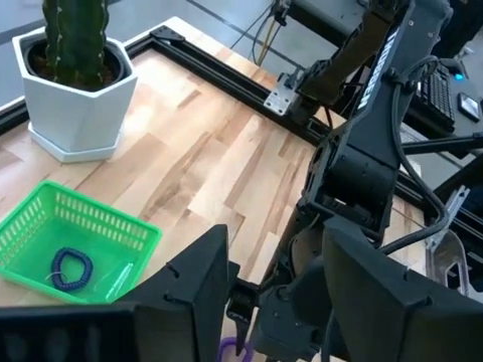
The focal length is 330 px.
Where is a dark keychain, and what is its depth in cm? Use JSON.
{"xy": [73, 270], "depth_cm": 38.6}
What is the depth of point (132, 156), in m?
0.524
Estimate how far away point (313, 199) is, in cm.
28.0
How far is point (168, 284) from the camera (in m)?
0.066
